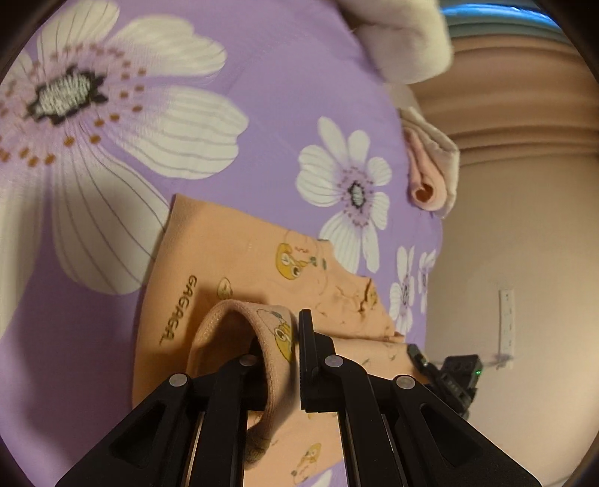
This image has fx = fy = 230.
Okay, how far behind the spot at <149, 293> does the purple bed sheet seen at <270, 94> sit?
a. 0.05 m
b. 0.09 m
b.
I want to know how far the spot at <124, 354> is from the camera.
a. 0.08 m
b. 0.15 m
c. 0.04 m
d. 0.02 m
a.
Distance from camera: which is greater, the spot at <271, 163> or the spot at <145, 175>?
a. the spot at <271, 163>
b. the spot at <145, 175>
a.
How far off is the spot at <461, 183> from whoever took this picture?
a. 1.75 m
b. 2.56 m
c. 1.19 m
c.
